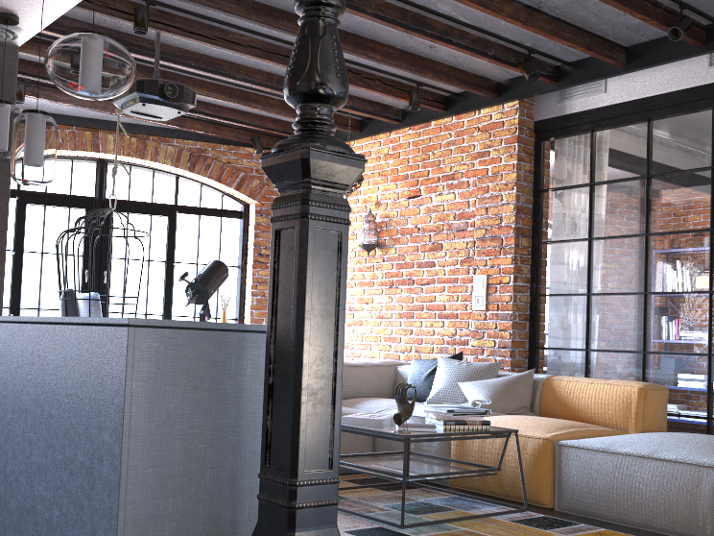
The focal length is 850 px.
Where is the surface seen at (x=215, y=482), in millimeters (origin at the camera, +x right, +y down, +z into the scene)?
(-373, 566, 2217)

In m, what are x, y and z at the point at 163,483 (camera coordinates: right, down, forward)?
(-0.49, 0.55, 2.12)

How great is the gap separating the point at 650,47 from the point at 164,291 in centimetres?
487

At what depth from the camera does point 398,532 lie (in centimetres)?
357

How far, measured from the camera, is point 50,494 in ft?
7.81

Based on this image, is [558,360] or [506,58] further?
[558,360]

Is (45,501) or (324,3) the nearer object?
(324,3)

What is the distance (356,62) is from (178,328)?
161 inches

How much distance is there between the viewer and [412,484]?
4718 mm

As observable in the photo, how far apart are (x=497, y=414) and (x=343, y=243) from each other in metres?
3.27

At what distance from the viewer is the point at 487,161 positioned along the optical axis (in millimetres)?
6342

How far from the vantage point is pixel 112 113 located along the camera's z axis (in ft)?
23.1

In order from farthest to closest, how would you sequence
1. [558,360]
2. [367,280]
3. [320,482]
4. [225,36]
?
[367,280] → [558,360] → [225,36] → [320,482]

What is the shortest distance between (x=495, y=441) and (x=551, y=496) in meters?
0.42

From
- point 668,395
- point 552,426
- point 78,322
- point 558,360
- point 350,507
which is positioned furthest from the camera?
point 558,360

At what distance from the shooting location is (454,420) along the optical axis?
4.04 m

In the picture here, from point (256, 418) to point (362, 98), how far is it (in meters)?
4.80

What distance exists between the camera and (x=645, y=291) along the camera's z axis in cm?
548

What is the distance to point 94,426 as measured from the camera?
2186 millimetres

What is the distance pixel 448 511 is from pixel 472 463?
0.30 meters

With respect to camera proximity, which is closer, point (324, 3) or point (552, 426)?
point (324, 3)

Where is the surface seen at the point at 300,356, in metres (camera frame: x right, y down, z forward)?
(-0.13, 0.21, 2.01)

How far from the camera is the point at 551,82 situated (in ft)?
19.2
